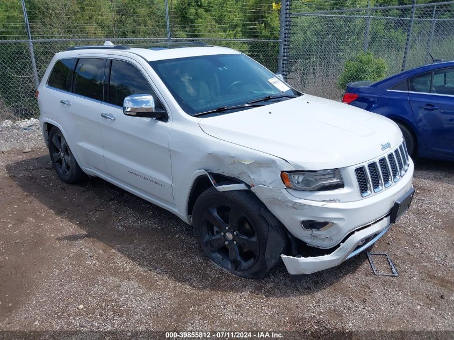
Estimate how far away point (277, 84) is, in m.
4.53
